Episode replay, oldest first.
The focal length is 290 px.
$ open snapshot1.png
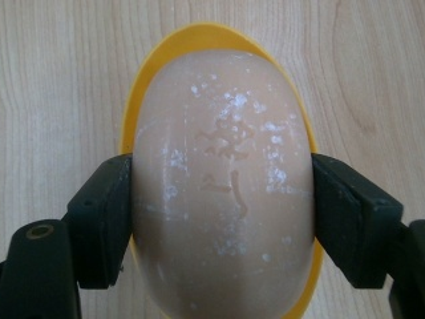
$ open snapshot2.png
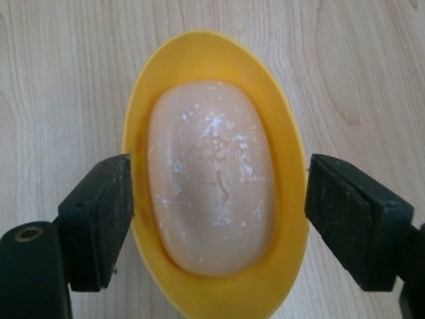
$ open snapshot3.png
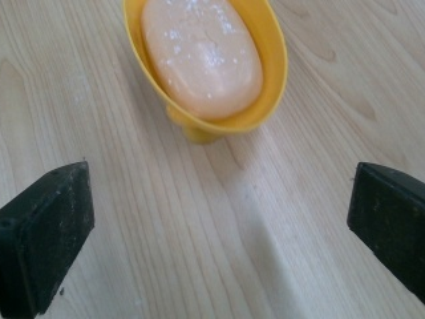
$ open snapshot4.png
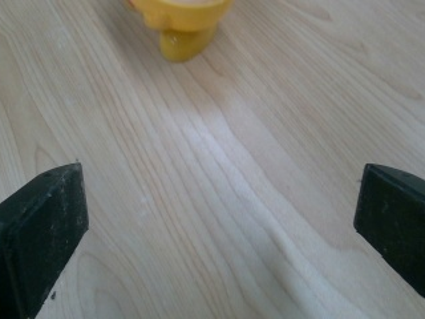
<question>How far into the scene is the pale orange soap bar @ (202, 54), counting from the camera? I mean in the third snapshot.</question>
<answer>The pale orange soap bar @ (202, 54) appears at a camera distance of 5.9 inches.</answer>
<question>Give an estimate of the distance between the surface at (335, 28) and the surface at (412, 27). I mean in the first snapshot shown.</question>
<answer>Measured point to point, the surface at (335, 28) and the surface at (412, 27) are 1.9 inches apart.</answer>
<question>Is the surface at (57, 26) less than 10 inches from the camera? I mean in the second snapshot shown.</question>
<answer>Yep.</answer>
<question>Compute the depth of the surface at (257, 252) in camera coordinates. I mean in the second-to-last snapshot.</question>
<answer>Relative to the camera, the surface at (257, 252) sits at a depth of 6.6 inches.</answer>
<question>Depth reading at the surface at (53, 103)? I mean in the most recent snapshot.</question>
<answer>Measured from the camera, the surface at (53, 103) is 7.5 inches away.</answer>
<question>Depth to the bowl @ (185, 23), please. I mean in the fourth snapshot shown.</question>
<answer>In camera coordinates, the bowl @ (185, 23) has a depth of 6.4 inches.</answer>
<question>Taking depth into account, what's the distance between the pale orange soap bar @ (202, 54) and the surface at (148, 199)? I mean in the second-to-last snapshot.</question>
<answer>The segment joining the pale orange soap bar @ (202, 54) and the surface at (148, 199) has a length of 3.6 inches.</answer>
